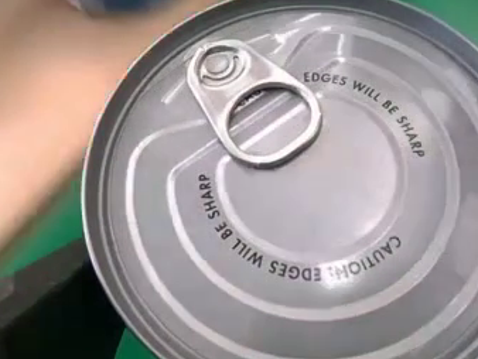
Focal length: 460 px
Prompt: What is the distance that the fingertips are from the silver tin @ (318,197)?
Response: About 3 cm.

